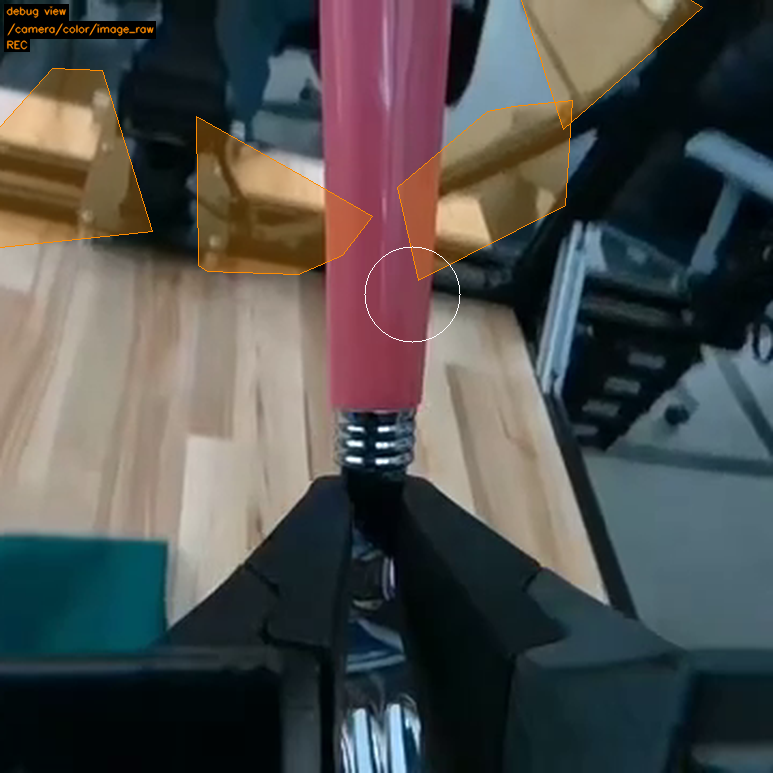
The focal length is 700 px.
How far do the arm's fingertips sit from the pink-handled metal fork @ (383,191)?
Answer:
Approximately 5.0 cm.
